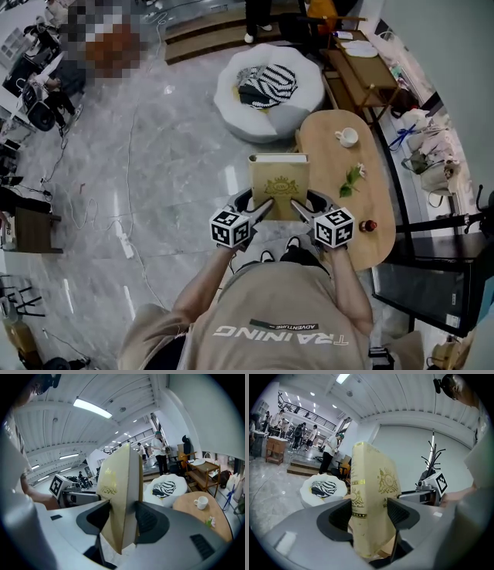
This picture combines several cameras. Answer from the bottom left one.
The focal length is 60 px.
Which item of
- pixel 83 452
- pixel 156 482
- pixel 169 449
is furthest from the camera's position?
pixel 83 452

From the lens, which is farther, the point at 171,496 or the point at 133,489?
the point at 171,496

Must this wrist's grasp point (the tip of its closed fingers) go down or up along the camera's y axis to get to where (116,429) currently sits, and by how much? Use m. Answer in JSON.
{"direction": "up", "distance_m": 2.197}

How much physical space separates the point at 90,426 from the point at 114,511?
9.433 feet

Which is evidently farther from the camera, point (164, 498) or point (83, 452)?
point (83, 452)

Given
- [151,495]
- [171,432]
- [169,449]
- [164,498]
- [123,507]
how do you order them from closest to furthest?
1. [123,507]
2. [164,498]
3. [151,495]
4. [171,432]
5. [169,449]

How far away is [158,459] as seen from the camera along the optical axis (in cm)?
175.0

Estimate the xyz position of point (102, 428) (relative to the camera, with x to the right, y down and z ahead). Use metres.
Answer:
(-1.010, -2.072, 2.240)

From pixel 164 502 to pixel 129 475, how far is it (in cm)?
102.7

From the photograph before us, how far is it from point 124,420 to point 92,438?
191.3 cm

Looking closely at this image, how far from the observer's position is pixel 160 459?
172.8 cm

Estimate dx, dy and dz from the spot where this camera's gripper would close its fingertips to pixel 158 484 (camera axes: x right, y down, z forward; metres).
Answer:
(0.810, 0.220, 1.079)

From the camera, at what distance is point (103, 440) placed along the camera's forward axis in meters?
3.063

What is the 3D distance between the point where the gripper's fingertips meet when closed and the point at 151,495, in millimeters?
1183

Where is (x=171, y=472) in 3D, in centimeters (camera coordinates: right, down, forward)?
(124.0, -0.8, 126.1)

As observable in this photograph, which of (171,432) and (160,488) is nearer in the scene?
(160,488)

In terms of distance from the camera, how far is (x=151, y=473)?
88.69 inches

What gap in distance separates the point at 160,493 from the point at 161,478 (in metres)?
0.431

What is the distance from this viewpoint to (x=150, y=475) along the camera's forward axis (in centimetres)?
224.4

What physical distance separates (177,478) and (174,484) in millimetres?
142

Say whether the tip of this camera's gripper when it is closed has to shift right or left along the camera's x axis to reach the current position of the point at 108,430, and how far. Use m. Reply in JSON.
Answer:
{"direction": "left", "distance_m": 0.816}

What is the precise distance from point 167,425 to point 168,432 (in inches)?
14.25

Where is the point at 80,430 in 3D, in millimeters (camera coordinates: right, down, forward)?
(-1777, -1698, 1707)

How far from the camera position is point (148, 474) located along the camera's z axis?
231.5 cm

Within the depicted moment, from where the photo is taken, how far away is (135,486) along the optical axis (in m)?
0.095

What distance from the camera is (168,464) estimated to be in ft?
7.081

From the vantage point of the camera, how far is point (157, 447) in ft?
5.250
